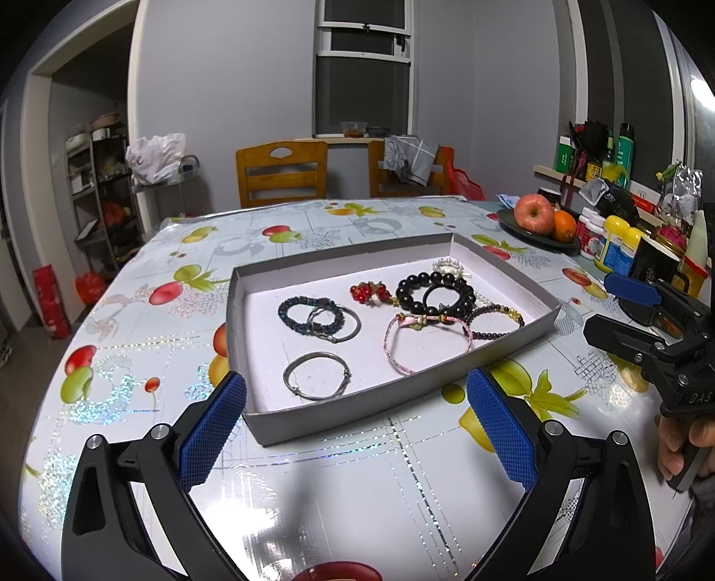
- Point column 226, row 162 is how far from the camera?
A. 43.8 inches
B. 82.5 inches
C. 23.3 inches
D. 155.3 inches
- A. 43.8 inches
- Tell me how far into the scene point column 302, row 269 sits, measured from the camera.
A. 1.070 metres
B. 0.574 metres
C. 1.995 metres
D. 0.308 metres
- D. 0.308 metres
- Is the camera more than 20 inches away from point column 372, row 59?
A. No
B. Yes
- B. Yes
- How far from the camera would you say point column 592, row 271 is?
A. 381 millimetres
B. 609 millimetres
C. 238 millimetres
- A. 381 millimetres
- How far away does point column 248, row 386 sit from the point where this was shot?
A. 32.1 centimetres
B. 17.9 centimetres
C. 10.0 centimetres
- B. 17.9 centimetres
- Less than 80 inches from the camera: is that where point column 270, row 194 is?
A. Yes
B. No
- A. Yes
